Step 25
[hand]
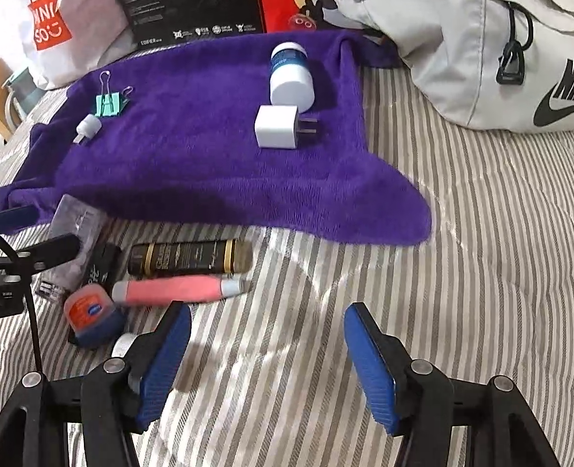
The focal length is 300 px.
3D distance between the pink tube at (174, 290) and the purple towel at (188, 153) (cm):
11.8
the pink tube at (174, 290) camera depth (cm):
16.6
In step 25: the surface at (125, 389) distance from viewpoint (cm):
6.4
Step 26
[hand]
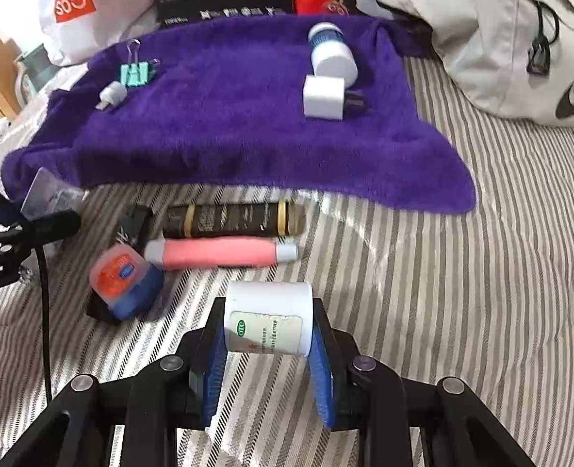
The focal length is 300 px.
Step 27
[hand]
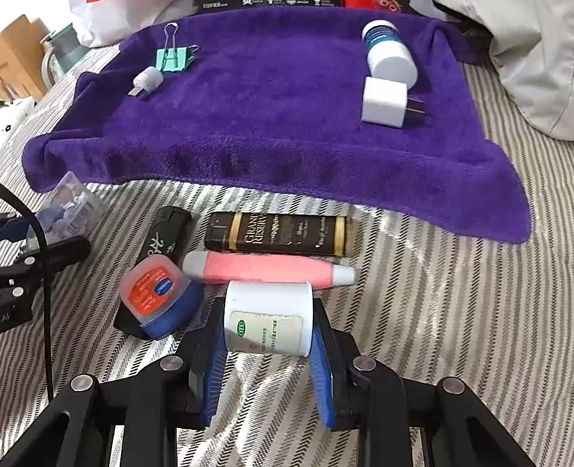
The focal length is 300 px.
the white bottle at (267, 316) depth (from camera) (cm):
9.7
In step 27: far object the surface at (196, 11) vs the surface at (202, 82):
surface at (196, 11)
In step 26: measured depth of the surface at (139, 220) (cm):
17.3
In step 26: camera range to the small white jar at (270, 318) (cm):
9.7
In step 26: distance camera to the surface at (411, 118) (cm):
16.3
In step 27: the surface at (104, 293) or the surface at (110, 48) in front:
surface at (104, 293)
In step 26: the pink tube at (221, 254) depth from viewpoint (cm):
15.6
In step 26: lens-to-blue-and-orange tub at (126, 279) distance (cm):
13.8
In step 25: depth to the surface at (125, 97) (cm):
28.9
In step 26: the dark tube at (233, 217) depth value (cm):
16.8
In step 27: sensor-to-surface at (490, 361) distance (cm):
11.7
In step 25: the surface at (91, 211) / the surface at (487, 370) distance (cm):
28.1
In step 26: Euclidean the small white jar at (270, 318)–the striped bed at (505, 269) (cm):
15.1
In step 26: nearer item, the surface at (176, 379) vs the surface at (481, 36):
surface at (176, 379)
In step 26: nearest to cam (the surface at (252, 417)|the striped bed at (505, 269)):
surface at (252, 417)
